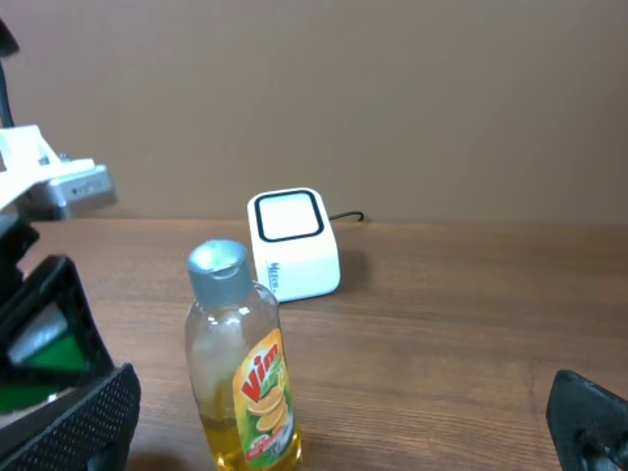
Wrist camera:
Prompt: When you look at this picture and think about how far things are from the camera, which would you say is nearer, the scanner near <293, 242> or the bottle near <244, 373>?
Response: bottle

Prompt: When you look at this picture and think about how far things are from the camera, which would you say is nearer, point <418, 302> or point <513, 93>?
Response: point <418, 302>

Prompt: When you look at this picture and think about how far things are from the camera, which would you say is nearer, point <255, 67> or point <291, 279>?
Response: point <291, 279>

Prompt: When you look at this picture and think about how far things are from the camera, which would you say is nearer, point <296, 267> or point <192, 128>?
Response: point <296, 267>

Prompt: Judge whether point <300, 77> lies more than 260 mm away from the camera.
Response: Yes.

